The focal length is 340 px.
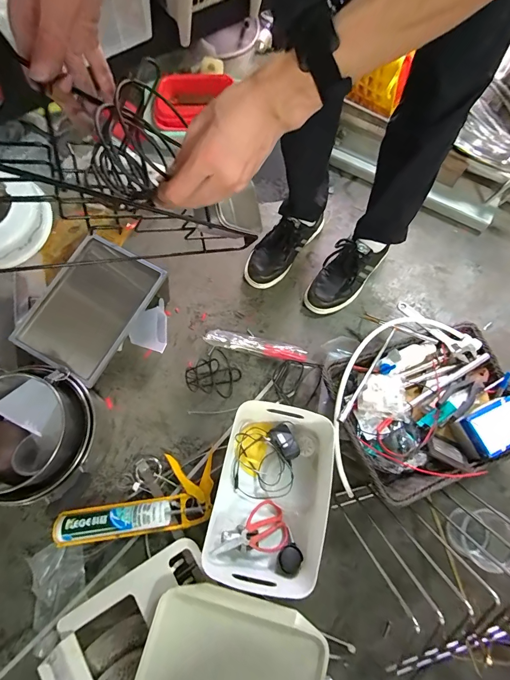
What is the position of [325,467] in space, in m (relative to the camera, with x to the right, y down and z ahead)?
(0.137, 0.247, 0.667)

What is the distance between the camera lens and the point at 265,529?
0.665 meters

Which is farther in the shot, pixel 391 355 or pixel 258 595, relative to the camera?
pixel 391 355

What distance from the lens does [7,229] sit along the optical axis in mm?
814

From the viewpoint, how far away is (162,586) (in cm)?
61.6

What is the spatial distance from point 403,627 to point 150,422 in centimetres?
64.0

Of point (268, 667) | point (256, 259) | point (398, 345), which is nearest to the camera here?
point (268, 667)

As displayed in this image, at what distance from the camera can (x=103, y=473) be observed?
0.734 metres

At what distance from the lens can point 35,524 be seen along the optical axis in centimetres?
70.4

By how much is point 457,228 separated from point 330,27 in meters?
0.805

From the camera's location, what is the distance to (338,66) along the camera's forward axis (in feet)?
0.954

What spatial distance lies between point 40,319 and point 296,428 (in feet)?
2.007

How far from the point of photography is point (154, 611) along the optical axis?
60.7cm

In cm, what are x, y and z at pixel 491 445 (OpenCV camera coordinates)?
(45.0, 20.0, 65.6)

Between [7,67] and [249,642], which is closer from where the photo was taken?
[249,642]

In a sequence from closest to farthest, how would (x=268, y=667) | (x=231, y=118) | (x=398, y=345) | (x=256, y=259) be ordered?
(x=231, y=118) < (x=268, y=667) < (x=398, y=345) < (x=256, y=259)

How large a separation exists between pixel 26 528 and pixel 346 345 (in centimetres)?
79.0

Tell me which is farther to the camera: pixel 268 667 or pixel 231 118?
pixel 268 667

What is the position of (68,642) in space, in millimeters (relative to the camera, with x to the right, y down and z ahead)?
(-317, 515, 588)

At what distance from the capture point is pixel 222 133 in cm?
30.6

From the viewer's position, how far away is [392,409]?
26.65 inches

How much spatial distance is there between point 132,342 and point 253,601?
0.570 m

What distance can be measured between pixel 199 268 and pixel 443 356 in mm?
617
